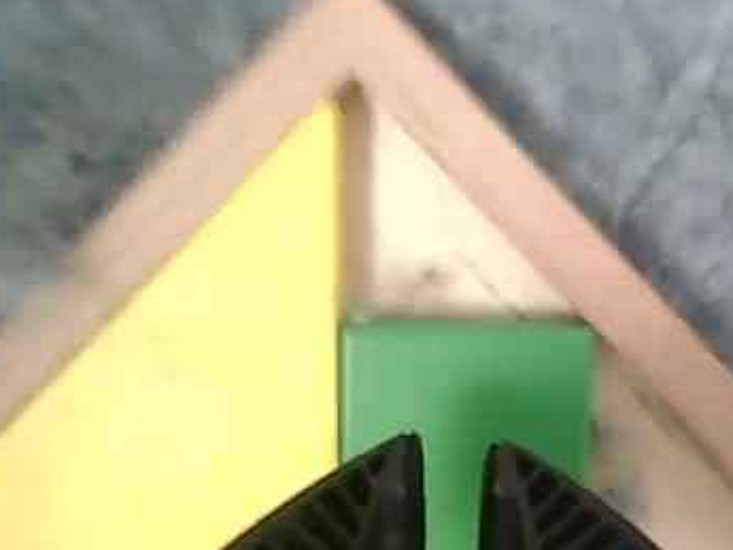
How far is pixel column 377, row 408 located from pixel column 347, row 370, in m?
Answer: 0.007 m
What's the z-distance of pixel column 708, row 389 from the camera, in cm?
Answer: 13.2 cm
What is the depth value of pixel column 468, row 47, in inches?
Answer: 5.4 in
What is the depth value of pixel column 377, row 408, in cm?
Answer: 13.5 cm
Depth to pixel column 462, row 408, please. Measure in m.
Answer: 0.133 m
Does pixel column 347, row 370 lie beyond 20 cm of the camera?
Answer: No
